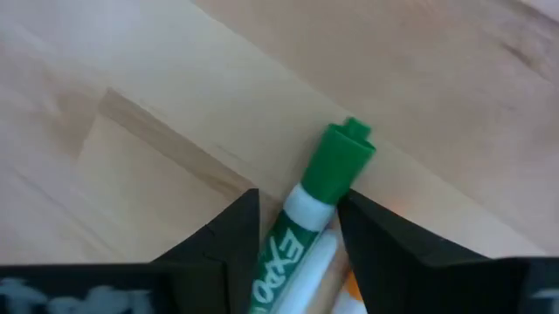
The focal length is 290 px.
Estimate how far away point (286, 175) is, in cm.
10.6
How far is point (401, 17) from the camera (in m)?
0.09
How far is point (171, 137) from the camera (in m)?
0.11
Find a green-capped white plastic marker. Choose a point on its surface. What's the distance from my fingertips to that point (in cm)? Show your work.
Where the fingertips would meet: pixel (305, 205), depth ≈ 10.9 cm
Green-capped white plastic marker: pixel (344, 152), depth ≈ 8.8 cm
Ahead = object depth - fingertip depth = 8.8 - 10.9 = -2.1 cm
Right of the fingertips ≈ 1.0 cm
Down from the fingertips ≈ -2.0 cm
Straight-line distance = sqrt(ahead^2 + right^2 + down^2) = sqrt((-2.1)^2 + 1.0^2 + (-2.0)^2) = 3.1 cm
